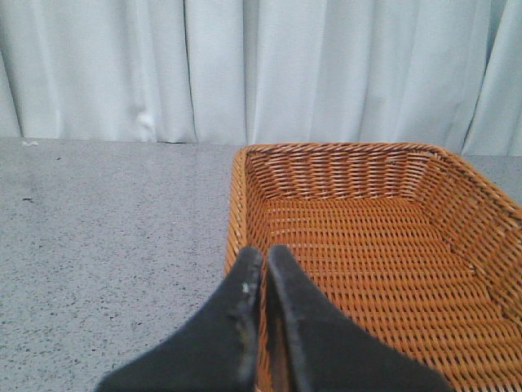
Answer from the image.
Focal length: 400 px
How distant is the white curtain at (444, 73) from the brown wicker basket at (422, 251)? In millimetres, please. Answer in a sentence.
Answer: The distance separating the brown wicker basket at (422, 251) and the white curtain at (444, 73) is roughly 318 mm.
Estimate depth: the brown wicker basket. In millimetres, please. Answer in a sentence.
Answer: The range from the camera to the brown wicker basket is 376 mm.
